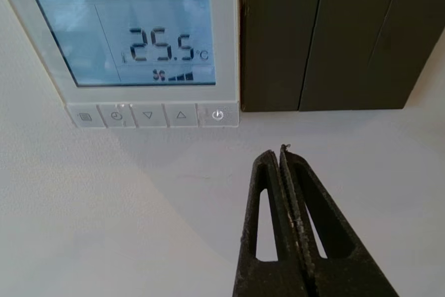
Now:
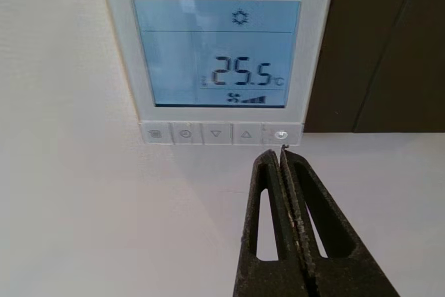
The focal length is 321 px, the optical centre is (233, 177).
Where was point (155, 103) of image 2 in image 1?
[76, 84]
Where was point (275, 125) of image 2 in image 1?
[209, 105]
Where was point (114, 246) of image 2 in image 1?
[79, 237]
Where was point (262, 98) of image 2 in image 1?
[189, 75]
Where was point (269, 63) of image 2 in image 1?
[188, 35]
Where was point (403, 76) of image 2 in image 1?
[342, 46]
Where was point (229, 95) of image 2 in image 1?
[153, 72]
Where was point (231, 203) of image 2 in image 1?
[190, 191]
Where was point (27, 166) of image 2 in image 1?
out of view
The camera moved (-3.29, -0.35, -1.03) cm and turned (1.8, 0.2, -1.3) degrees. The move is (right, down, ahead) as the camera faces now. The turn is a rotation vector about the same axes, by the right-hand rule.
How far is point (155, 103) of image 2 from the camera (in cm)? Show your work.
Match in image 1: (76, 84)
Lens distortion: small
Without the rotation = (76, 84) rotated by (-1.8, -0.2, 1.3) degrees = (78, 91)
Shift in x = 78 − 155 = -77 px
Pixels from centre = 78 − 233 = -155 px
Depth = (focal length × move right − pixels from centre × move ahead) / shift = (321 × (-3.29) − (-155) × (-1.03)) / (-77) = (-1056.09 − 159.65) / (-77) = -1215.74 / (-77) = 15.8 cm
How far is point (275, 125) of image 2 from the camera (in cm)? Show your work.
Match in image 1: (209, 105)
Lens distortion: small
Without the rotation = (209, 105) rotated by (-1.8, -0.2, 1.3) degrees = (210, 115)
Shift in x = 210 − 275 = -65 px
Pixels from centre = 210 − 233 = -23 px
Depth = (focal length × move right − pixels from centre × move ahead) / shift = (321 × (-3.29) − (-23) × (-1.03)) / (-65) = (-1056.09 − 23.69) / (-65) = -1079.78 / (-65) = 16.6 cm
